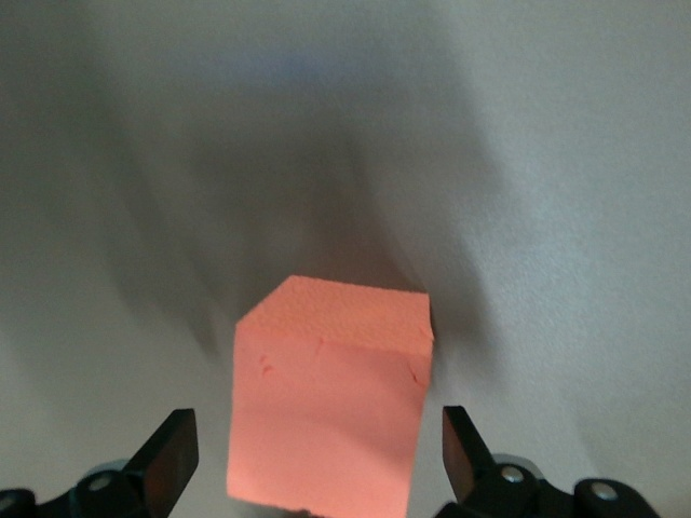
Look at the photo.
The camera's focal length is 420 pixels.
Looking through the camera, the loose orange block at (329, 394) is about 12cm away.
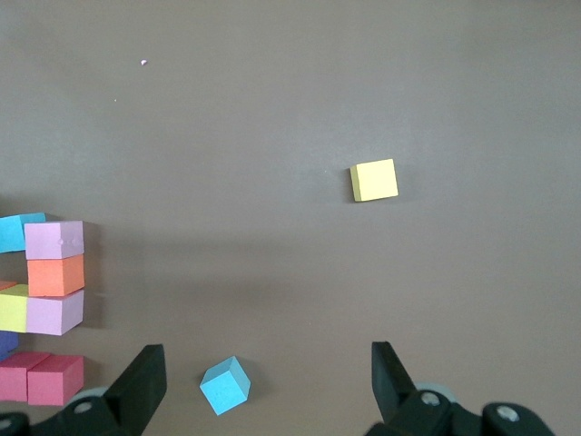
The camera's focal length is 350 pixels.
Looking through the camera, the loose light blue block at (224, 384) is about 59cm away.
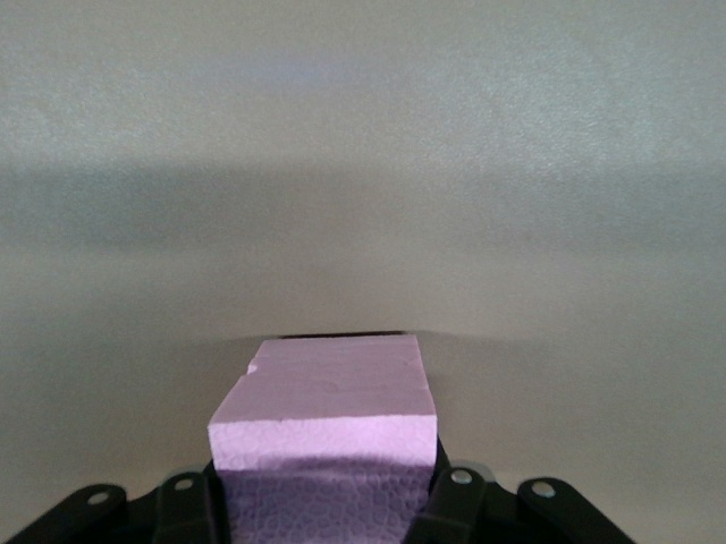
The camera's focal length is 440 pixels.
Looking through the camera, the pink block at (327, 418) is about 11cm away.
